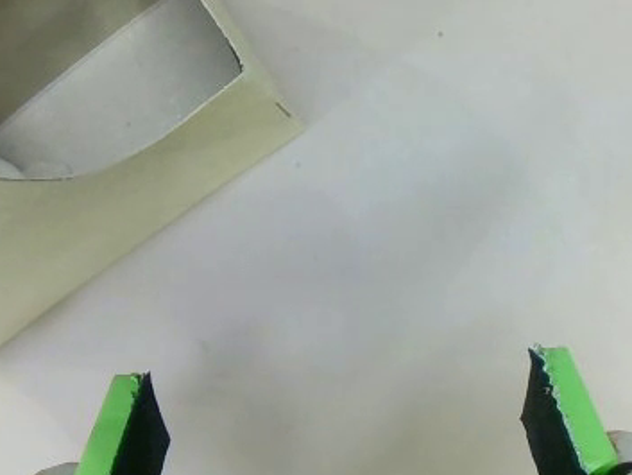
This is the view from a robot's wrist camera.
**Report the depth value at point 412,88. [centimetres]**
24.2 centimetres

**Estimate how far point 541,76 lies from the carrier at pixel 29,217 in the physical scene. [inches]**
7.4 inches

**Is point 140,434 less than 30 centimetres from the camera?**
Yep

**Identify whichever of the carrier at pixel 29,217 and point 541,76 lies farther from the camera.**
Point 541,76

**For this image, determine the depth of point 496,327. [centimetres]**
23.4 centimetres

